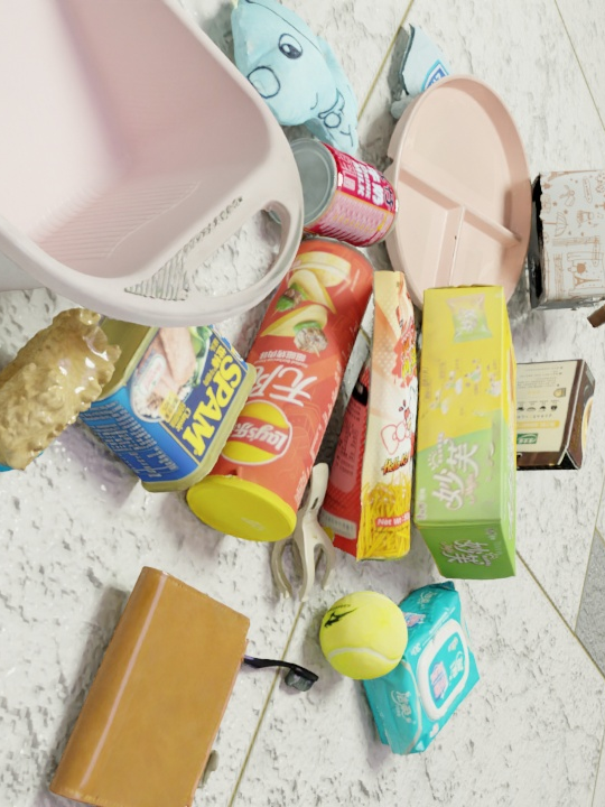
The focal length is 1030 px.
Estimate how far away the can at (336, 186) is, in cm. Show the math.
Edges: (290, 143), (381, 241)
True span across the line of sight ~ 10.0 cm
Span in the image = sqrt((381 - 290)**2 + (241 - 143)**2) = 134 px
Distance = focal length * true span / span in the image = 1030 * 10.0 / 134 = 76.9 cm
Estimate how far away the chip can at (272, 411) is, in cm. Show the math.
Edges: (330, 239), (232, 535)
True span across the line of sight ~ 21.5 cm
Span in the image = sqrt((330 - 232)**2 + (535 - 239)**2) = 312 px
Distance = focal length * true span / span in the image = 1030 * 21.5 / 312 = 71.0 cm
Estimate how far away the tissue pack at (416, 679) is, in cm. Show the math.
Edges: (454, 585), (381, 743)
True span across the line of sight ~ 14.5 cm
Span in the image = sqrt((454 - 381)**2 + (743 - 585)**2) = 174 px
Distance = focal length * true span / span in the image = 1030 * 14.5 / 174 = 85.8 cm
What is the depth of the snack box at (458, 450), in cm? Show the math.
Edges: (465, 286), (463, 579)
True span across the line of sight ~ 24.7 cm
Span in the image = sqrt((465 - 463)**2 + (579 - 286)**2) = 293 px
Distance = focal length * true span / span in the image = 1030 * 24.7 / 293 = 86.8 cm
